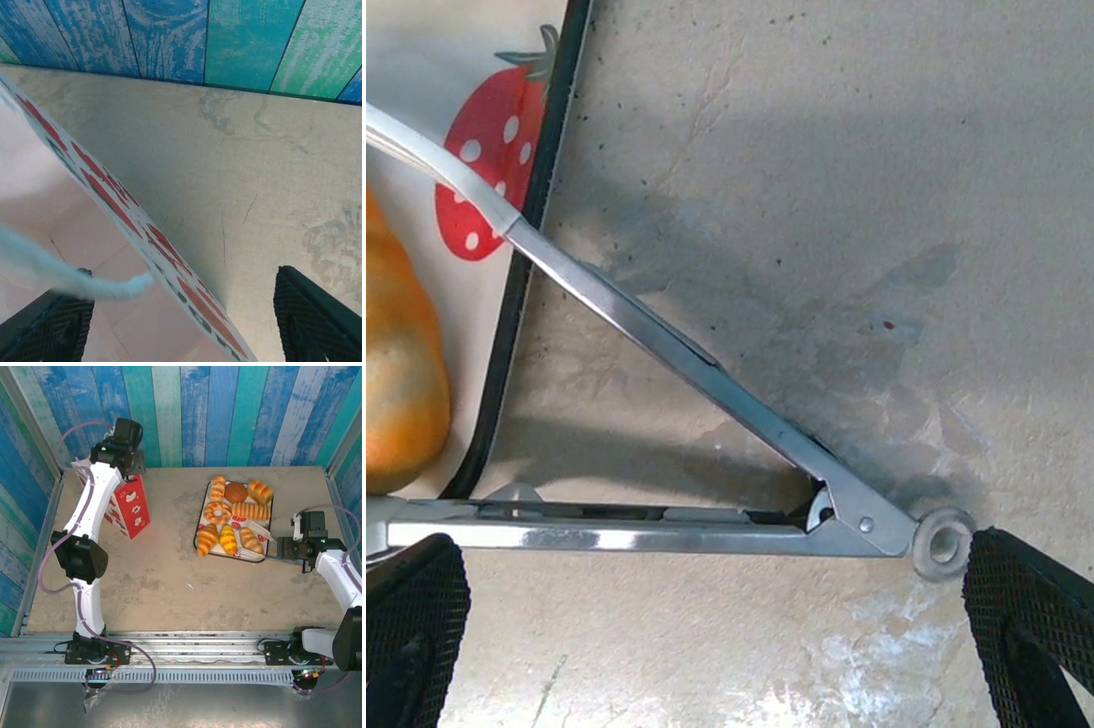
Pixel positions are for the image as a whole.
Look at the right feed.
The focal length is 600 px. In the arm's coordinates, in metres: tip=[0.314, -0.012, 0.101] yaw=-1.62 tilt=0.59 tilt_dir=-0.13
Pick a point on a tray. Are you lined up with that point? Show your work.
Tray: pixel (518, 150)
Going straight down, the gripper lands at: (702, 501)
Gap right in the image ≈ -0.058 m
Gap up in the image ≈ 0.110 m
Image right, in the arm's axes = (cos(yaw), sin(yaw)) = (cos(-1.62), sin(-1.62)) = (-0.049, -0.999)
Image up, in the arm's axes = (-sin(yaw), cos(yaw)) = (0.999, -0.049)
Move = gap right × image right + gap up × image up = -0.058 × (-0.049, -0.999) + 0.110 × (0.999, -0.049) = (0.113, 0.053) m
New position = tip + move = (0.314, -0.012) + (0.113, 0.053) = (0.427, 0.041) m
Length of the move = √(0.113² + 0.053²) = 0.125 m
Lined up (within 0.02 m)? 0.125 ≥ 0.02, so no
